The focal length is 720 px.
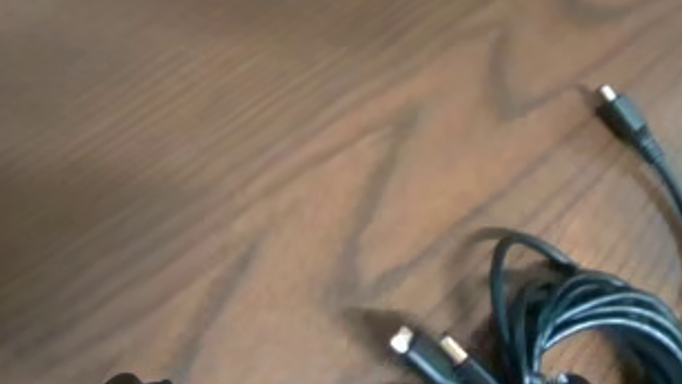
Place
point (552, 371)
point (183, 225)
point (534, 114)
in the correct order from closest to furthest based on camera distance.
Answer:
point (183, 225) < point (552, 371) < point (534, 114)

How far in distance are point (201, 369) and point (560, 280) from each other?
0.601 ft

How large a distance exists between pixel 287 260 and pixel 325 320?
0.03 metres

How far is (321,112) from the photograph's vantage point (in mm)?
362

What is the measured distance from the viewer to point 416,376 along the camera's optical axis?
32.7cm

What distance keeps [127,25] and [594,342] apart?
0.28 metres

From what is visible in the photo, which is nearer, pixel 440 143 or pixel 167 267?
pixel 167 267

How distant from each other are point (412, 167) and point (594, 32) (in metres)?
0.16

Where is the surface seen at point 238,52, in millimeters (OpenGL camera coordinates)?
(-51, 70, -361)

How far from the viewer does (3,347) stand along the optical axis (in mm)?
283

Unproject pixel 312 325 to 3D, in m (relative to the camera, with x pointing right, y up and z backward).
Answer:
(-0.013, -0.059, -0.322)

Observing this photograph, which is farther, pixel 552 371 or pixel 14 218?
pixel 552 371

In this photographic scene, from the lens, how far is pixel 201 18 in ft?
1.19

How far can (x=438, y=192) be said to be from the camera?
1.196 ft

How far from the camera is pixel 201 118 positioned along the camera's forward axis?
342 mm

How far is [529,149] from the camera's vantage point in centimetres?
39.1

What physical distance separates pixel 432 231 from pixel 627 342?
0.11 meters

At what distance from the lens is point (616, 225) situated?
389 millimetres

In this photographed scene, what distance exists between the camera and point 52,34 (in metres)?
0.34

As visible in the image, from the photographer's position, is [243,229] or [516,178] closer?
[243,229]

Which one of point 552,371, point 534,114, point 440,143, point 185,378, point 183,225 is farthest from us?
point 534,114

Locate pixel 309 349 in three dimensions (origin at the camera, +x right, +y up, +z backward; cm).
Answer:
(-1.3, -6.8, -31.8)

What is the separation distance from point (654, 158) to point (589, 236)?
0.221ft
